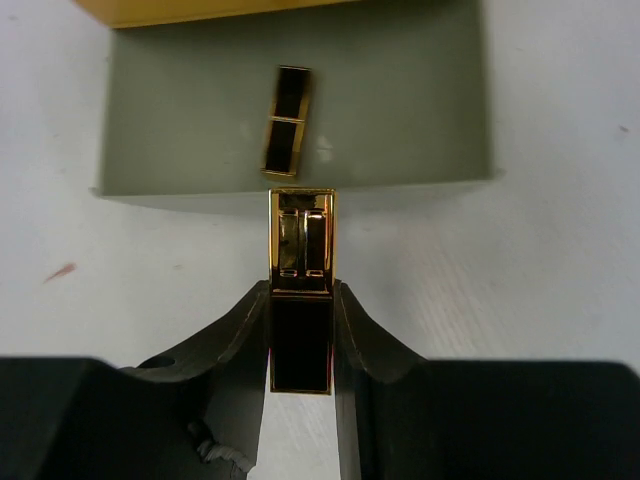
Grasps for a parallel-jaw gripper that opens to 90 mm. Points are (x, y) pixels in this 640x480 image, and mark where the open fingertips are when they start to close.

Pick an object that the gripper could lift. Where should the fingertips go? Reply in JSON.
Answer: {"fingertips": [[276, 192], [319, 80]]}

